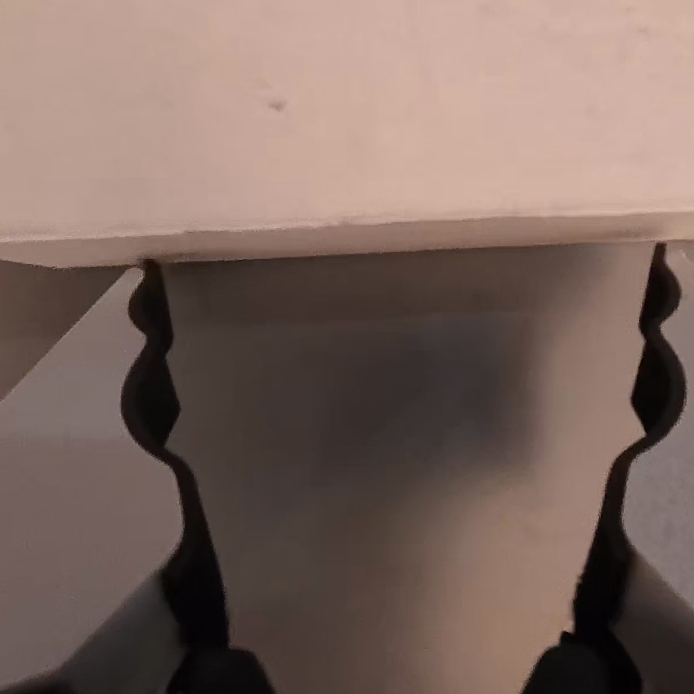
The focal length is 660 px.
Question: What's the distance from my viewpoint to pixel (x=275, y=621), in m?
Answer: 0.164 meters

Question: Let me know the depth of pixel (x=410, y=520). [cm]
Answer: 16.2 centimeters

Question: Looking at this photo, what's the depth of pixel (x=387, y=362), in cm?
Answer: 15.9 centimeters

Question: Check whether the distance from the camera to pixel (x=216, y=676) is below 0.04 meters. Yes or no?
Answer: no

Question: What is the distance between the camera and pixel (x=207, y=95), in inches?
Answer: 4.1 inches

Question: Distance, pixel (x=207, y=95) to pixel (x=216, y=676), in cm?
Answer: 8.0 centimeters

